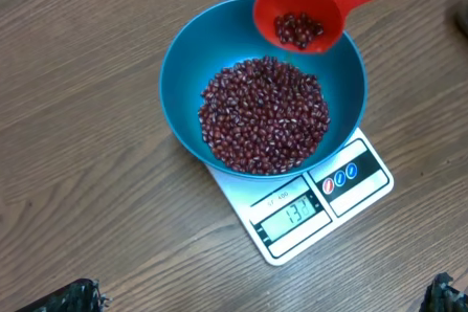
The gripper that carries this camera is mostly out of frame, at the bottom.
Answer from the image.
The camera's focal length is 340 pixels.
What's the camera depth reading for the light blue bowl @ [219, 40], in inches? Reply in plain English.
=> Close to 12.7 in.
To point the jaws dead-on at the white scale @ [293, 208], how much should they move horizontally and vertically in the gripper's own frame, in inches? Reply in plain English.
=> The in-plane displacement from the gripper axis to the white scale @ [293, 208] amounts to 1.1 in right and 3.9 in down.
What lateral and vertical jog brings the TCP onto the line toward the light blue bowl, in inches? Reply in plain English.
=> The move is 1.8 in left and 1.9 in up.
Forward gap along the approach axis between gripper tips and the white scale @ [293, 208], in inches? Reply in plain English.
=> Something like 8.4 in.
